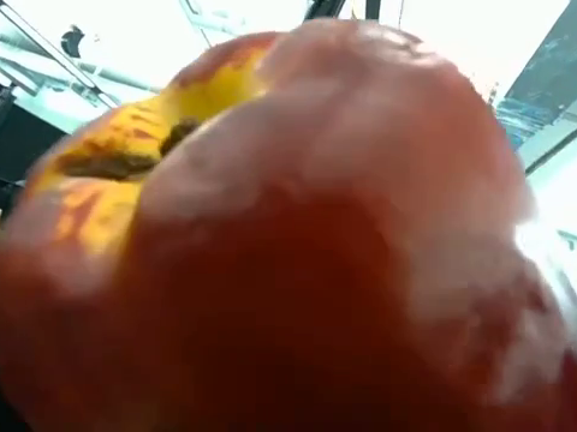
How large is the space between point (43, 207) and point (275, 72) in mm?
43

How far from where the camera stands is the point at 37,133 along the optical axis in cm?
317.3

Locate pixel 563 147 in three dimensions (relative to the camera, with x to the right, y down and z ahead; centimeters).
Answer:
(183.6, -46.2, 248.9)

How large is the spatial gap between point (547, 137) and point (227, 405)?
3026mm

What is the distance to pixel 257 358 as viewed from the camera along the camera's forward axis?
0.049 m

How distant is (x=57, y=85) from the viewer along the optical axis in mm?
4390

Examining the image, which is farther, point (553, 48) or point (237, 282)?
point (553, 48)

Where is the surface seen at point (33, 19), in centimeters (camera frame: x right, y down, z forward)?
(-235.9, -182.1, 373.1)

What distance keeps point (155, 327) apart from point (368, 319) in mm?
27

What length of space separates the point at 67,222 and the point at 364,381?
0.157 feet

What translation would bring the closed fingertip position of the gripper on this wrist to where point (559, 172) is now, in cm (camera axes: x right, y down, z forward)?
(193.6, -33.5, 257.6)

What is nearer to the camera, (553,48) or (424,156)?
(424,156)

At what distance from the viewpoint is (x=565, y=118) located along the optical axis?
2.251 m

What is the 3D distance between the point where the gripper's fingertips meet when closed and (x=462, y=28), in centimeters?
205.2

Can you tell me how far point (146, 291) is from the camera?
51mm

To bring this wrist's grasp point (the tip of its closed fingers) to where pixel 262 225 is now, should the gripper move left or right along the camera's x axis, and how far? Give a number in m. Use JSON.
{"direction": "left", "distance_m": 0.020}

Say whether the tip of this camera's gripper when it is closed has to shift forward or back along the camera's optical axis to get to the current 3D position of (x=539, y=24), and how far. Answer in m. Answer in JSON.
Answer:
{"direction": "forward", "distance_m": 1.532}

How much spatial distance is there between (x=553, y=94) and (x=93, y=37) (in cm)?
407.6

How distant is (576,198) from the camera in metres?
2.836

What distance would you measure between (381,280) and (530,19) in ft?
6.839

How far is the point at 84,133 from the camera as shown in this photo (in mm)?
71

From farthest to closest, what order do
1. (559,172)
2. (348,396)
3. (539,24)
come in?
(559,172)
(539,24)
(348,396)

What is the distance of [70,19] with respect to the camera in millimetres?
3857

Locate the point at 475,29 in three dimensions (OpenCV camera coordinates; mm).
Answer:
(870, -870, 1759)

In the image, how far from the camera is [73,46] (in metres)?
4.068

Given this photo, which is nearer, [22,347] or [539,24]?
[22,347]

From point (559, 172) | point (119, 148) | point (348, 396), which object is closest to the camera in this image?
point (348, 396)
